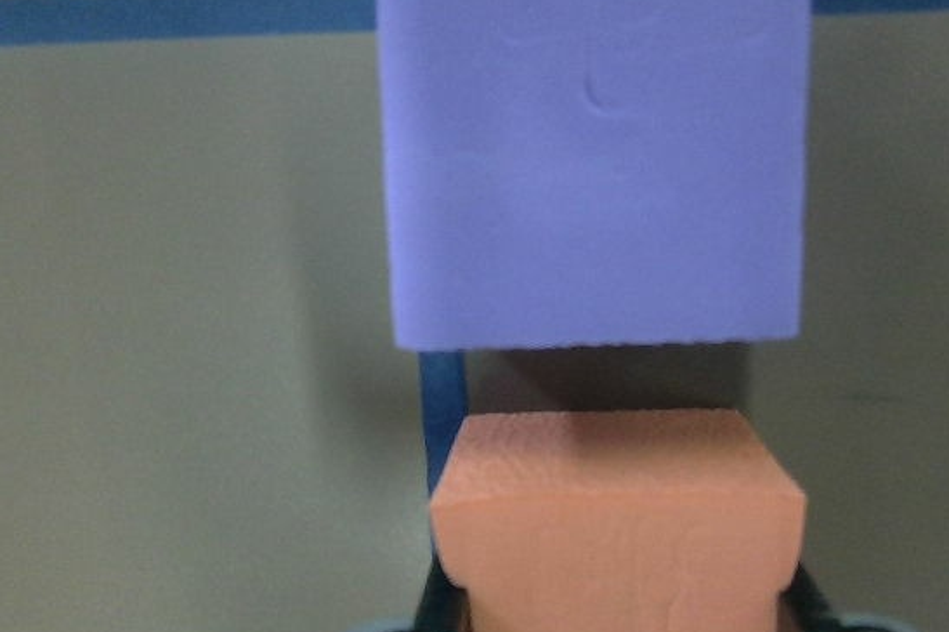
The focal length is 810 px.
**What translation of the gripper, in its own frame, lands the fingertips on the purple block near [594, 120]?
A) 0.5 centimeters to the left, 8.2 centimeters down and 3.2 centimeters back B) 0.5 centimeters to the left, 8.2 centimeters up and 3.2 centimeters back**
B

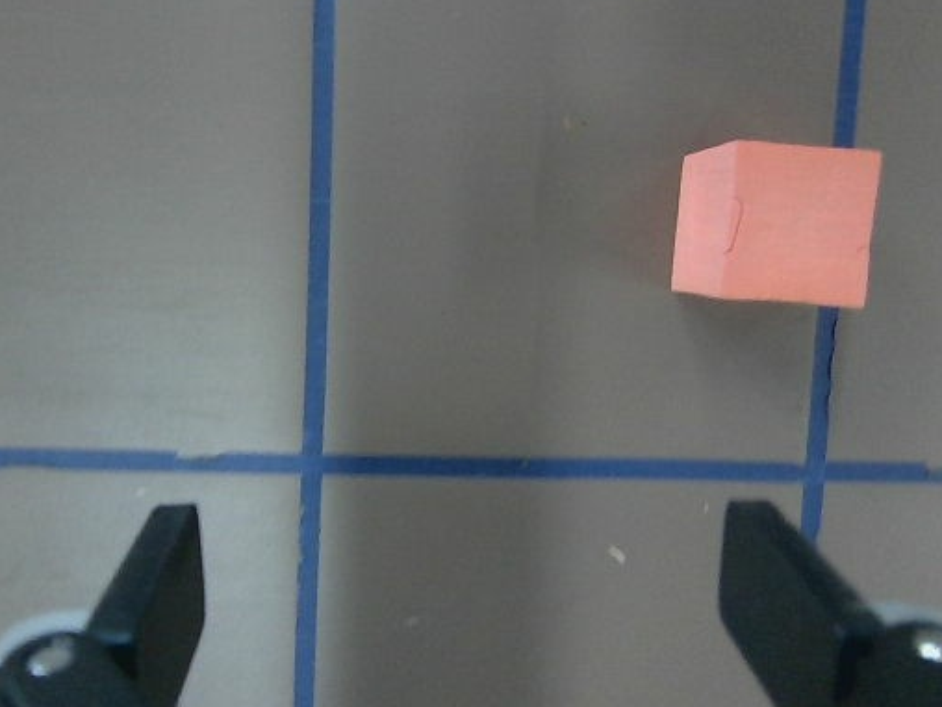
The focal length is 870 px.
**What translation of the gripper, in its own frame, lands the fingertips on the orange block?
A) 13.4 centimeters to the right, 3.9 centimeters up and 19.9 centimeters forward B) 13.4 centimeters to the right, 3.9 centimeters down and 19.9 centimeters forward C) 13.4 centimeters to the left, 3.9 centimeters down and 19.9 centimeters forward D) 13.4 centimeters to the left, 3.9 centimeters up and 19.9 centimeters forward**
A

